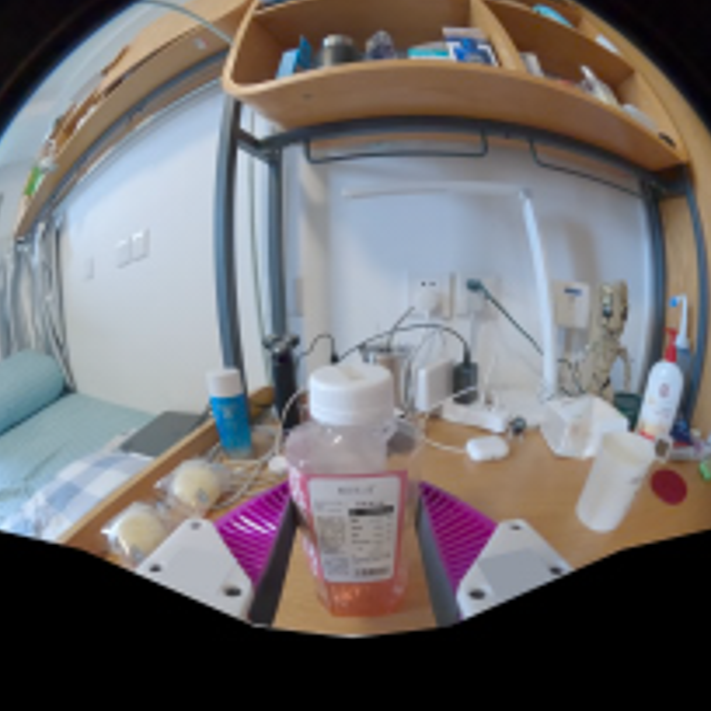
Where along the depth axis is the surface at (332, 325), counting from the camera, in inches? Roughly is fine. 24 in
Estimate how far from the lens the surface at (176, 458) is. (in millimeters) 339 mm
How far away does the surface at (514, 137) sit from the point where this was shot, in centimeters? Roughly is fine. 33 cm
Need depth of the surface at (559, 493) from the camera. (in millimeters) 271 mm
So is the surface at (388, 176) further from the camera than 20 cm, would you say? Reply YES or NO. YES
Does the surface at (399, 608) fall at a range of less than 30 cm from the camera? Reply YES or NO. YES
